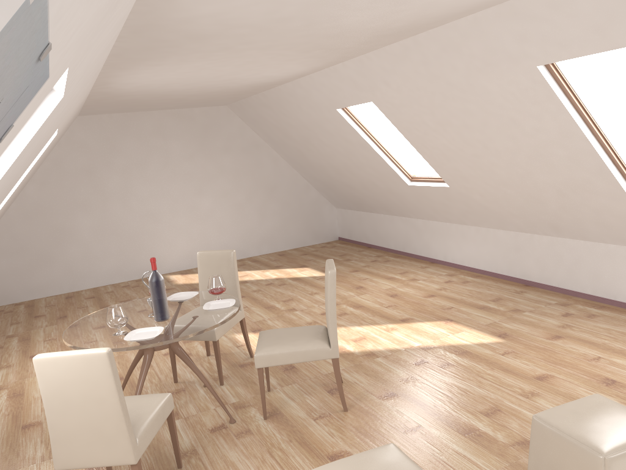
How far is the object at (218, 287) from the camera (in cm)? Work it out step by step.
Edge pixels: (218, 274), (218, 299)
Actual span ~ 18.5 cm
Span in pixels = 299 - 274 = 25 px
Focal length ~ 540 px
Depth = focal length * actual span / span in pixels = 540 * 18.5 / 25 = 399.6 cm
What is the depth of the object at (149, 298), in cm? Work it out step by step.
Edge pixels: (145, 271), (149, 317)
Actual span ~ 32.2 cm
Span in pixels = sqrt((149 - 145)**2 + (317 - 271)**2) = 46 px
Depth = focal length * actual span / span in pixels = 540 * 32.2 / 46 = 378.0 cm
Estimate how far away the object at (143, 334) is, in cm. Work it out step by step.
Edge pixels: (124, 336), (163, 331)
Actual span ~ 24.7 cm
Span in pixels = sqrt((163 - 124)**2 + (336 - 331)**2) = 39 px
Depth = focal length * actual span / span in pixels = 540 * 24.7 / 39 = 342.0 cm
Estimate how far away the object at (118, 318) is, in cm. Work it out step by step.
Edge pixels: (116, 304), (116, 335)
Actual span ~ 20.0 cm
Span in pixels = 335 - 304 = 31 px
Depth = focal length * actual span / span in pixels = 540 * 20.0 / 31 = 348.4 cm
